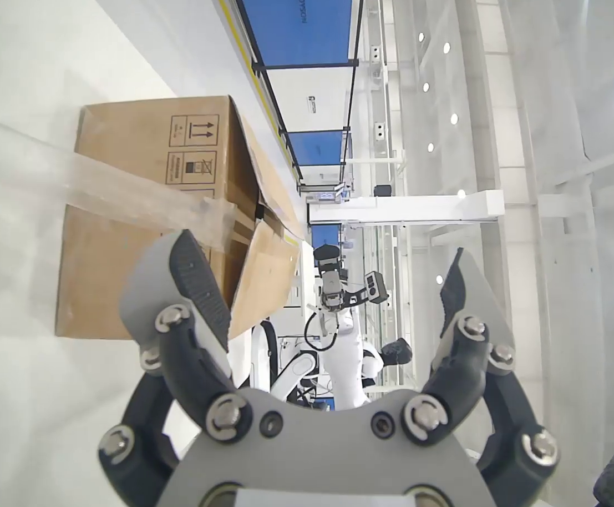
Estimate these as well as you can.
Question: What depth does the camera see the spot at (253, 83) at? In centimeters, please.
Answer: roughly 292.5 cm

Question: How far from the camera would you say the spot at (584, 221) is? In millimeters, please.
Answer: roughly 3523 mm

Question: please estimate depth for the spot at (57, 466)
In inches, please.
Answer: roughly 9.9 in

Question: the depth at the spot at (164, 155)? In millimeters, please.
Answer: roughly 261 mm

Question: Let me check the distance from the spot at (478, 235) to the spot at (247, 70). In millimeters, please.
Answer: roughly 5338 mm

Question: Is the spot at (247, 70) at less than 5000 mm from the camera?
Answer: yes

